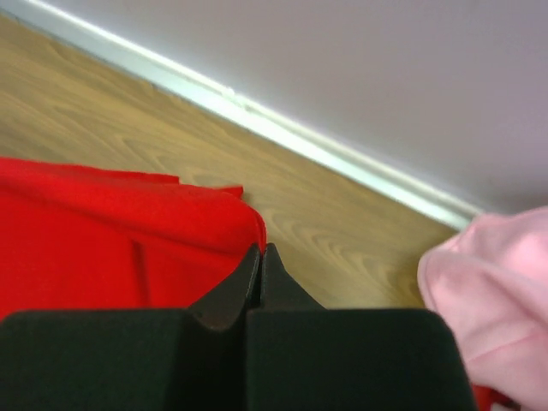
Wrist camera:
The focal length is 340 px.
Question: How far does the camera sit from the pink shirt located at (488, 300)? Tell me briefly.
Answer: 0.184 m from the camera.

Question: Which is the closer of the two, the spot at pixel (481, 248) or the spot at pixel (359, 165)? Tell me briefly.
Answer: Should be the spot at pixel (481, 248).

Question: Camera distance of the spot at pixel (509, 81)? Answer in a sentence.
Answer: The depth is 0.179 m.

